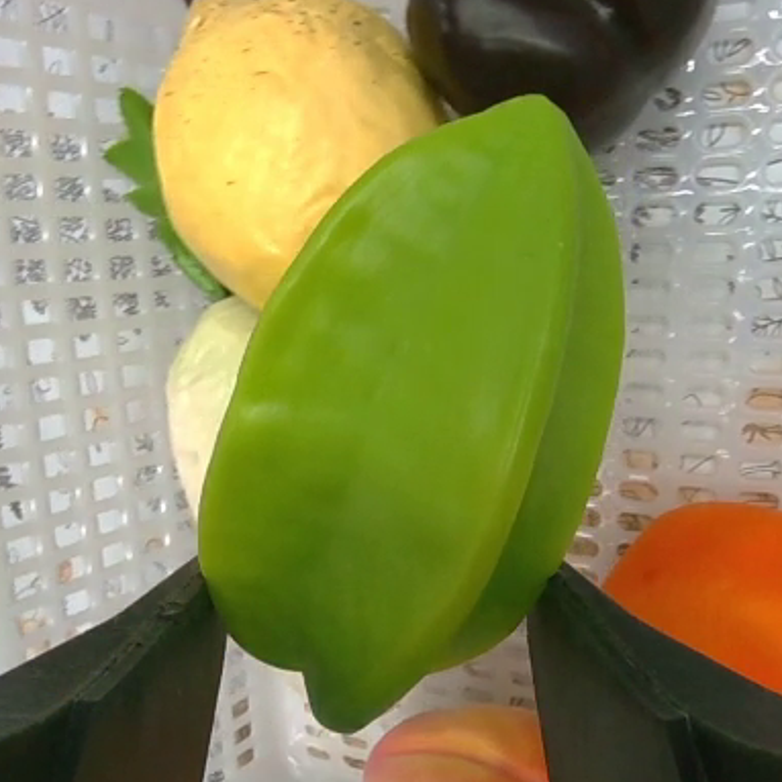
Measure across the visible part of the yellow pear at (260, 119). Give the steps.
True span ≈ 6.4 cm
Endpoints: (169, 215), (367, 9)
Apparent span = √((367 - 169)² + (215 - 9)²) = 286 px
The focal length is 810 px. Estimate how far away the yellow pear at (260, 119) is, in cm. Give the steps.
Distance = focal length × true span / apparent span = 810 × 6.4 / 286 = 18.1 cm
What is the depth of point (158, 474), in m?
0.25
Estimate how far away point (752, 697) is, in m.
0.08
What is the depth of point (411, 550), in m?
0.10
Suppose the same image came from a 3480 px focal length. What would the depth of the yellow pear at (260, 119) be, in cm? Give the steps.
Distance = focal length × true span / apparent span = 3480 × 6.4 / 286 = 77.9 cm
